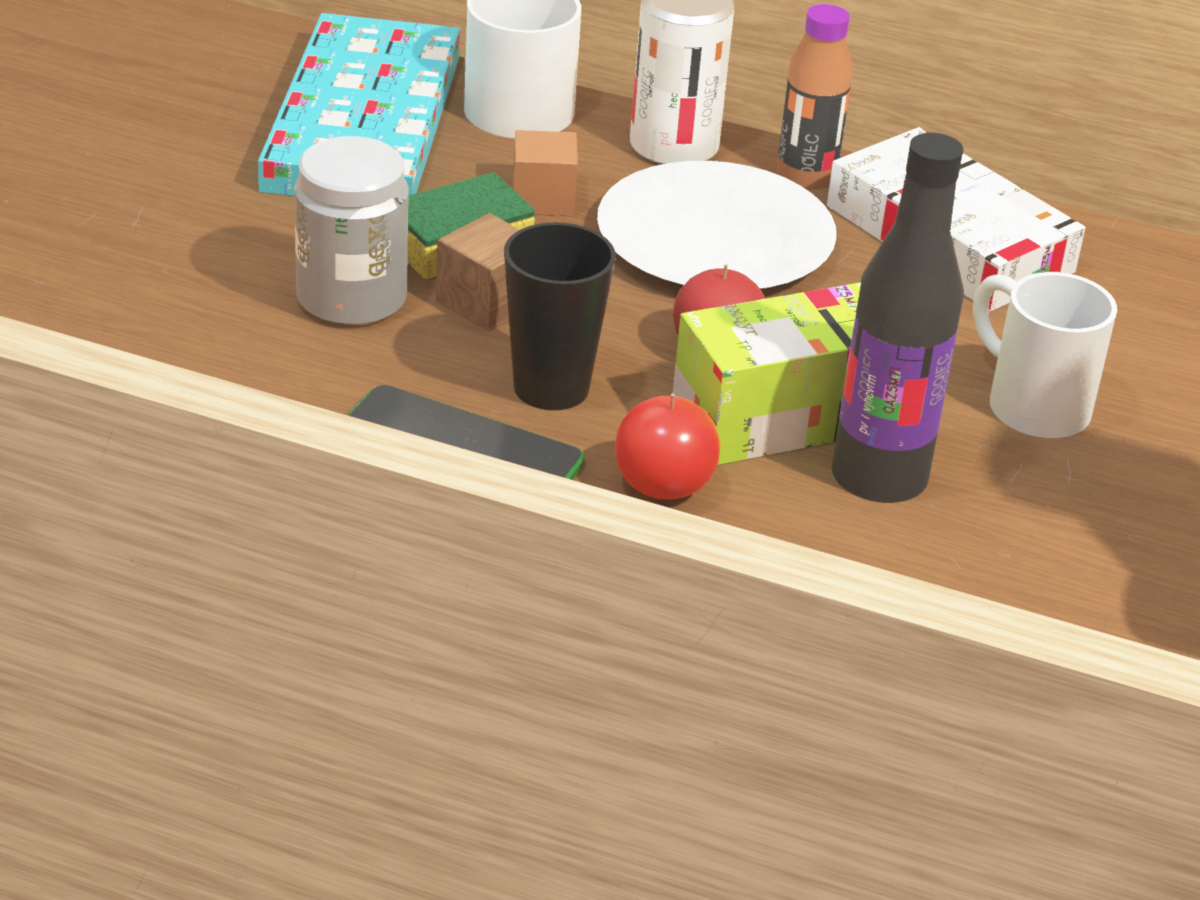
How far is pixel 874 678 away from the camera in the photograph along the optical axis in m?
0.730

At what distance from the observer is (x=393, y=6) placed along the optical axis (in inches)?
84.97

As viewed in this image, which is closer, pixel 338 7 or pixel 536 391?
pixel 536 391

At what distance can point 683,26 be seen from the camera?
1.658 m

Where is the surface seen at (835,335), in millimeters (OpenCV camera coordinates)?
(144, -70, 1448)

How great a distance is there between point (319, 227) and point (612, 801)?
0.765 meters

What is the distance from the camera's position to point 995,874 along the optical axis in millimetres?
758

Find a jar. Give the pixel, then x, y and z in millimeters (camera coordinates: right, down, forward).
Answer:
[351,230], at (-156, -138, 1496)

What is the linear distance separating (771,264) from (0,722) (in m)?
0.837

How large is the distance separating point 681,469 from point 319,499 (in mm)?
634

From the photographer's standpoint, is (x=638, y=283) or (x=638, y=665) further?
(x=638, y=283)

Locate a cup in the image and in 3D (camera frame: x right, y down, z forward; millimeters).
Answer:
(556,310), at (-26, -84, 1433)

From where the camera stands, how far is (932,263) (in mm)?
1344

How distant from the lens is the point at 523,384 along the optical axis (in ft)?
4.869

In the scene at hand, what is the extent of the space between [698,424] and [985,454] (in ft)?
0.662

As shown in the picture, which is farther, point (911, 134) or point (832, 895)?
point (911, 134)

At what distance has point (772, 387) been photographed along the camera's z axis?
4.702 ft

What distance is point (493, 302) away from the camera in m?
1.541

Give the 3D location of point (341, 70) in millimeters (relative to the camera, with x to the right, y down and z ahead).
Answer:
(-191, -281, 1760)
